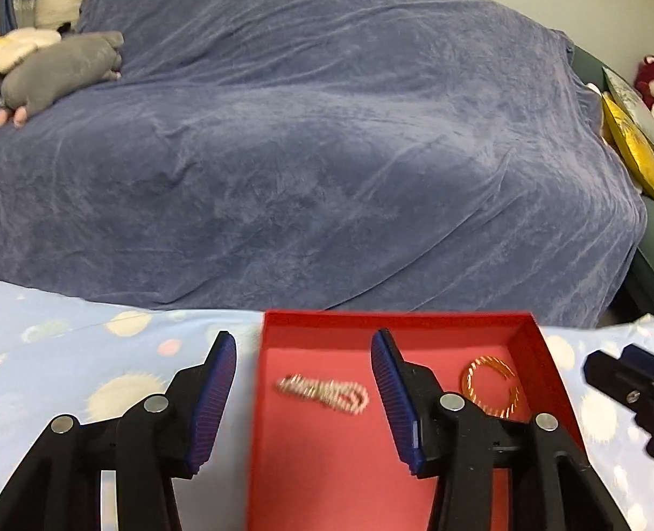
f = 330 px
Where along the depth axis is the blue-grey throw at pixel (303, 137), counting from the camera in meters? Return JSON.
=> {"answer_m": 0.621}
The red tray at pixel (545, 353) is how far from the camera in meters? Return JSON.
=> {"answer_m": 0.240}
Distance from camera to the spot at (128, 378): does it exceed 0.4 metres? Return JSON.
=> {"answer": false}
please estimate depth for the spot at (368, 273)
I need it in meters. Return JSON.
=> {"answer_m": 0.724}
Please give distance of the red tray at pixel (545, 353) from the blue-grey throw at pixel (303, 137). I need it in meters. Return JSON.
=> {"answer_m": 0.556}
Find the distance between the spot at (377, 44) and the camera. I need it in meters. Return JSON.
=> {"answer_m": 0.837}
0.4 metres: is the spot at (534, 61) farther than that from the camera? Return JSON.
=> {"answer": true}
